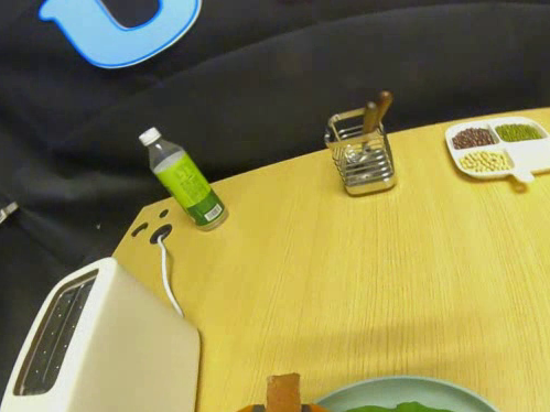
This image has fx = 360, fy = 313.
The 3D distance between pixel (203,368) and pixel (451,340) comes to 26.5 cm.
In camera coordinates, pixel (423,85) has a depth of 59.5 cm.
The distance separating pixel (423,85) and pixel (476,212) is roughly 33.8 cm.
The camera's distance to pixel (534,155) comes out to 40.1 cm.
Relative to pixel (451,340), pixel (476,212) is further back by 11.8 cm.
